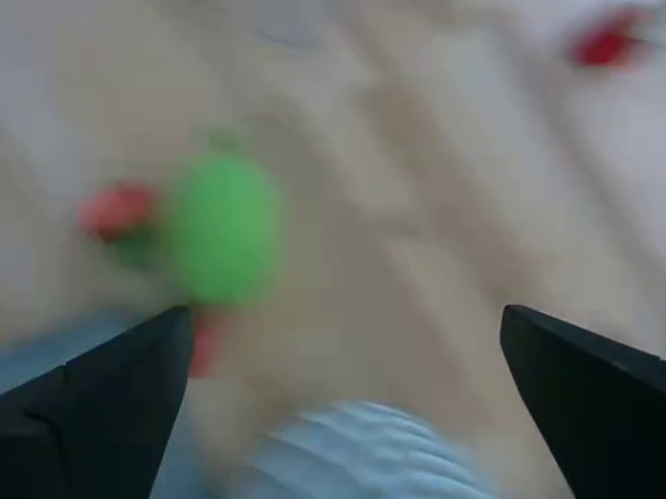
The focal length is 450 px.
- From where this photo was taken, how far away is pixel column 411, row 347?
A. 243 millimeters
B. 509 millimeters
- A
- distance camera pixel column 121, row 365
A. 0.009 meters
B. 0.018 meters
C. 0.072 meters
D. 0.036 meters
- C
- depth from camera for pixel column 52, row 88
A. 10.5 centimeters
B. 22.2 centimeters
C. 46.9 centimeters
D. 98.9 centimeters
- B
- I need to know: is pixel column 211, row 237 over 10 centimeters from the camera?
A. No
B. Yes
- B
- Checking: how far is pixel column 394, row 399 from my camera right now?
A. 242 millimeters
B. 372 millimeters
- A
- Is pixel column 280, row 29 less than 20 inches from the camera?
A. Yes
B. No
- A
